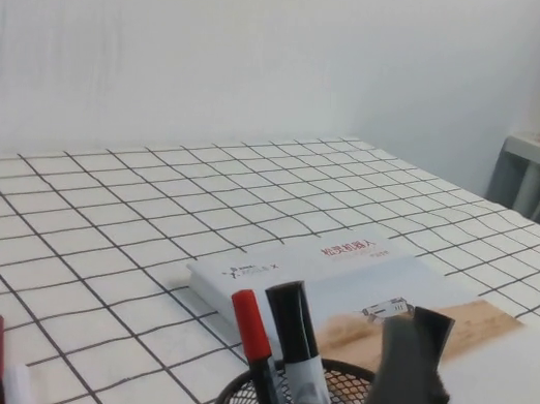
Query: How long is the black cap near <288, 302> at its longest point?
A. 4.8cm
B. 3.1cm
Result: B. 3.1cm
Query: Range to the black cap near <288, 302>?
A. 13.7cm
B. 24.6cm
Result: B. 24.6cm
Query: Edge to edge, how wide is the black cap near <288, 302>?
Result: 1.3cm
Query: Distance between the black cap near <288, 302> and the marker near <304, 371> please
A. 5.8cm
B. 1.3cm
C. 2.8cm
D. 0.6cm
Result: C. 2.8cm
